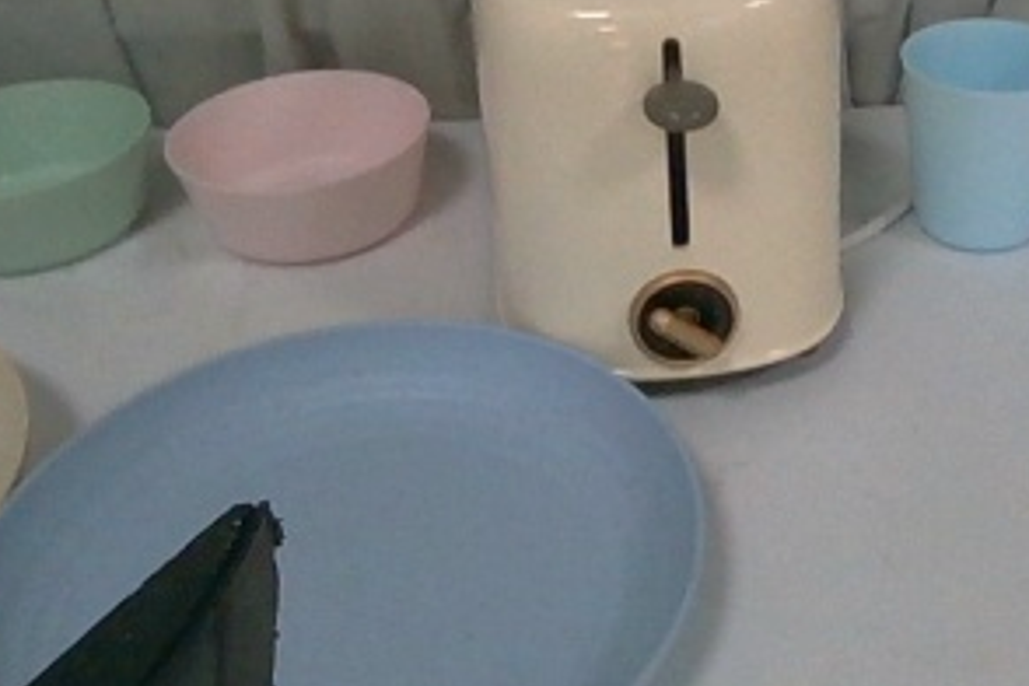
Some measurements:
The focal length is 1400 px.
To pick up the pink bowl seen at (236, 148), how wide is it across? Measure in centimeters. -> Best guess: 11.5 cm.
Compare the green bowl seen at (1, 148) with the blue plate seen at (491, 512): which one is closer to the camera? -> Closer: the blue plate
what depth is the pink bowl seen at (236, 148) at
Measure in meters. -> It's about 0.665 m away.
